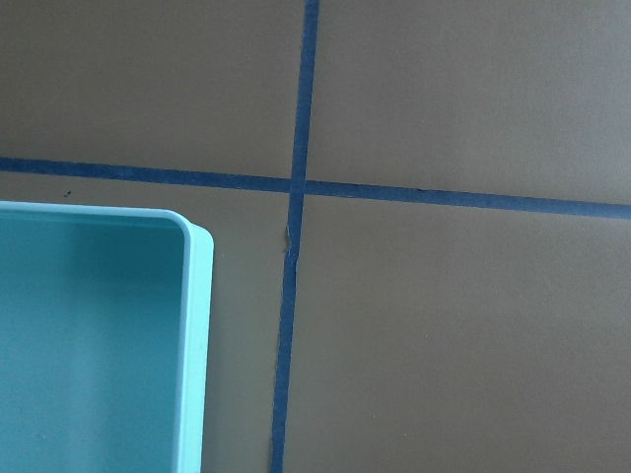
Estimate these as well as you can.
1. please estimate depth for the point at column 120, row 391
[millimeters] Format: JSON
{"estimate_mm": 318}
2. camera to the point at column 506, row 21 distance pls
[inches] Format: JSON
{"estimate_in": 13.0}
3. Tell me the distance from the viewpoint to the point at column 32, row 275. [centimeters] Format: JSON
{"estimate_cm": 31.6}
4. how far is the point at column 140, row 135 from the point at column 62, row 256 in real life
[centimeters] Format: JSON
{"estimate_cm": 10.1}
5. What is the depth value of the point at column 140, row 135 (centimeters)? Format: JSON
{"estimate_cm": 32.4}
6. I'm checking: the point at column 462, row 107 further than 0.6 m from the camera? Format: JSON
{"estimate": false}
